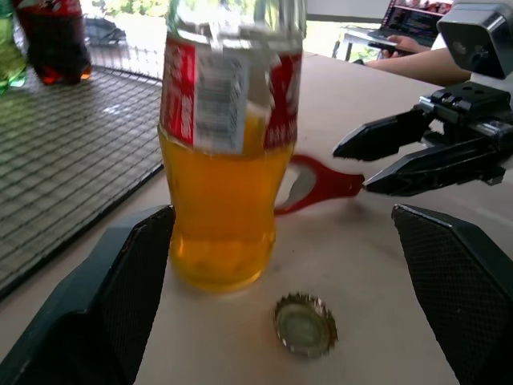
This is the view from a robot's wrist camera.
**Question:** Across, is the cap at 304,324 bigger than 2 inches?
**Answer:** no

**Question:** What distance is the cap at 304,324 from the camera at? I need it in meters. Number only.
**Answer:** 0.144

